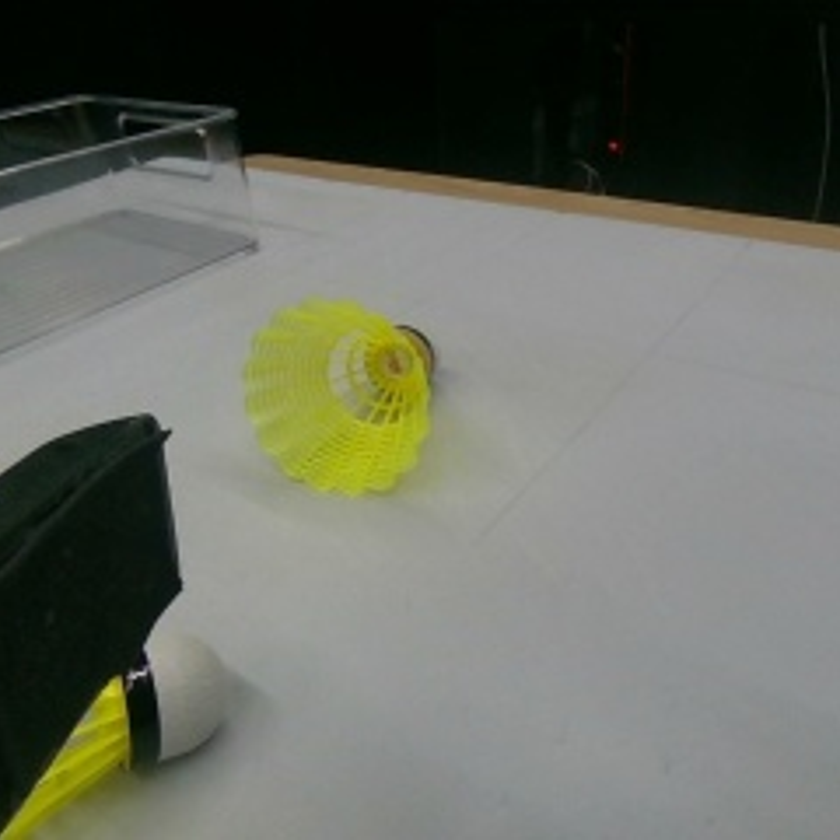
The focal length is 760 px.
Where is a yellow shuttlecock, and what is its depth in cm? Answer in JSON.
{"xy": [341, 365], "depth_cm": 25.3}
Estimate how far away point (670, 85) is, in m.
1.649
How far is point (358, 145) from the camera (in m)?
1.347
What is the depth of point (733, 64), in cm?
152.7
